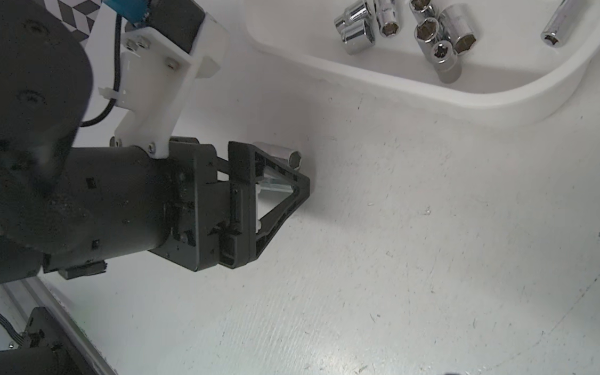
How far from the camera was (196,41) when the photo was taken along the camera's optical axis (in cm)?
20.4

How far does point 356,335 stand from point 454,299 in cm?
6.7

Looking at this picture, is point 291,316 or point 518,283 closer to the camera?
point 518,283

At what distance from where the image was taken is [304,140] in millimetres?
282

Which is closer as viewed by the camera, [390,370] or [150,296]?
[390,370]

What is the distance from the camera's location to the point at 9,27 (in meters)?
0.116

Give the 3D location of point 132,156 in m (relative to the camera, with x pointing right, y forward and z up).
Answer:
(-0.086, 0.194, 0.015)

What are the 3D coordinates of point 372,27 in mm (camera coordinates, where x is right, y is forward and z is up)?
(57, 268, 114)

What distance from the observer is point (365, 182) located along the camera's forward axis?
9.72 inches

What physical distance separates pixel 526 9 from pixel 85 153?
0.851 feet

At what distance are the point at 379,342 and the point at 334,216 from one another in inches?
3.24

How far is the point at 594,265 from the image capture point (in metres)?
0.168

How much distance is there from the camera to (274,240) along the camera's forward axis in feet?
0.926

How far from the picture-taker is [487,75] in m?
0.216

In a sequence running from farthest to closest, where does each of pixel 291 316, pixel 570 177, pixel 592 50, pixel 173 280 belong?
1. pixel 173 280
2. pixel 291 316
3. pixel 570 177
4. pixel 592 50

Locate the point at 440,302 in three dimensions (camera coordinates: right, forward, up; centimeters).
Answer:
(8.4, 20.5, -6.3)

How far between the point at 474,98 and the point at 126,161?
173 millimetres

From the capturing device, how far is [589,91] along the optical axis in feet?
0.603

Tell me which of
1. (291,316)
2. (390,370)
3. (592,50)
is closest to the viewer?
(592,50)

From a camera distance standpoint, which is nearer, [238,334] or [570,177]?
[570,177]

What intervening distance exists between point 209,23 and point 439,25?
0.465ft

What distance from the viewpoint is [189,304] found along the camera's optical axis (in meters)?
0.323

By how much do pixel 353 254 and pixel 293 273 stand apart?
0.165 feet
